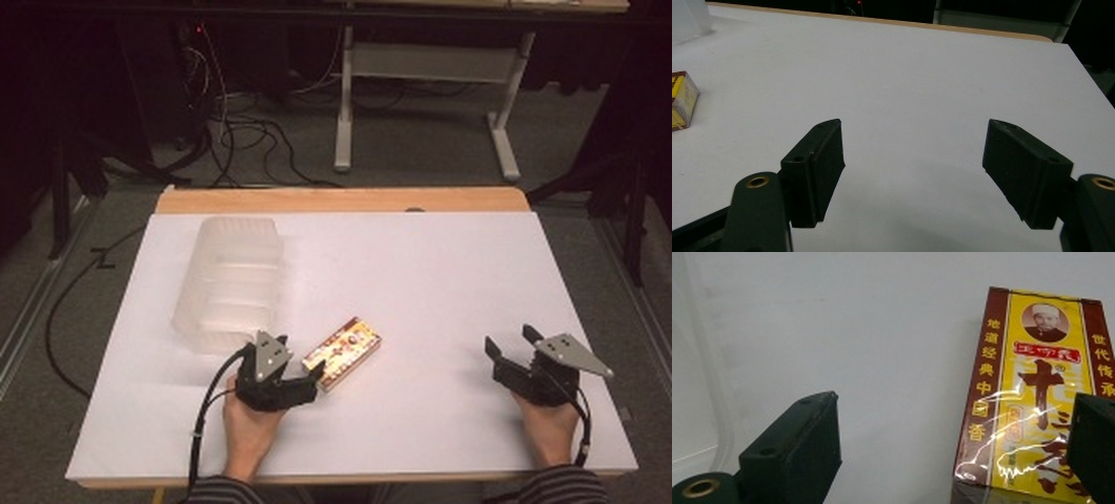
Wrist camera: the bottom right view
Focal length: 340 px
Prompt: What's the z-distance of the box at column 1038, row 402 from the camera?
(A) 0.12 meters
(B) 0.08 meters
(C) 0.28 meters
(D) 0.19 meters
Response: (A)

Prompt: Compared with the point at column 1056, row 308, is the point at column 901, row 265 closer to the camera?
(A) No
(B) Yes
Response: (A)

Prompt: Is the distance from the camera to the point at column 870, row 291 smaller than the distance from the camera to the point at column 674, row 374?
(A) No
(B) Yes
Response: (A)

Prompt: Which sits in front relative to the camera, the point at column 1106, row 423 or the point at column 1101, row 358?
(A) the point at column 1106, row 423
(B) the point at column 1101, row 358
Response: (A)

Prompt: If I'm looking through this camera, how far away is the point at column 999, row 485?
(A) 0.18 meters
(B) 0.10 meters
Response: (B)

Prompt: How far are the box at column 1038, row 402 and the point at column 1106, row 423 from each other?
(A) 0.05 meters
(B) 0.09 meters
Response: (A)

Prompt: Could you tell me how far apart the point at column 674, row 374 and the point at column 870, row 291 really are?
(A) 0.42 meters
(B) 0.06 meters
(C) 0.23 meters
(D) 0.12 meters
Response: (D)

